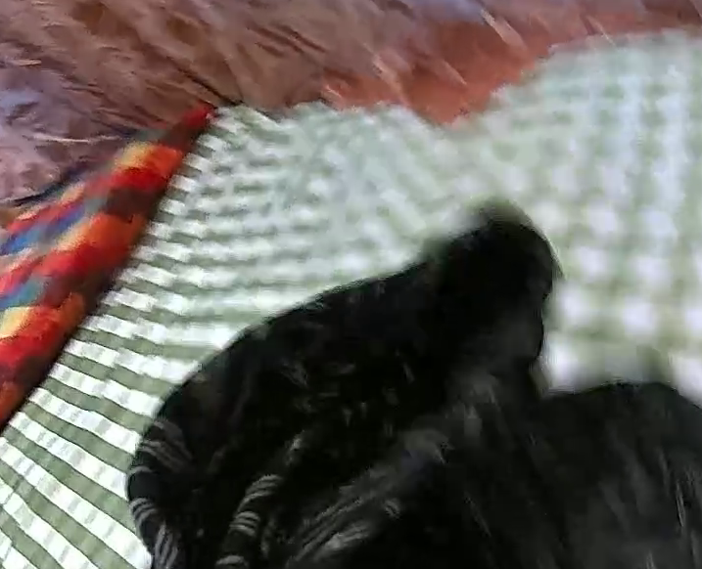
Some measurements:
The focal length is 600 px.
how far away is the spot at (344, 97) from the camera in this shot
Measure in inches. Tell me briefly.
Estimated at 20.6 in.
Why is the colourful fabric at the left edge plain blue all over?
It isn't; it's a multicoloured pattern with red, orange and blue.
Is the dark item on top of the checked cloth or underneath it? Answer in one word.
On
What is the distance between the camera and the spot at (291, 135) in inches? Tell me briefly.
Somewhere near 21.6 in.
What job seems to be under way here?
Someone or something seems to be handling a dark piece of fabric, perhaps to fold or tidy it, though the blur makes it hard to be sure.
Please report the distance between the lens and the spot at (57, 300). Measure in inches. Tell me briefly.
Close to 20.4 in.
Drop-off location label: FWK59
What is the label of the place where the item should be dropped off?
The drop-off location label is FWK59.
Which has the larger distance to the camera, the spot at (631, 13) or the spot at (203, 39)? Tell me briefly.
The spot at (203, 39).
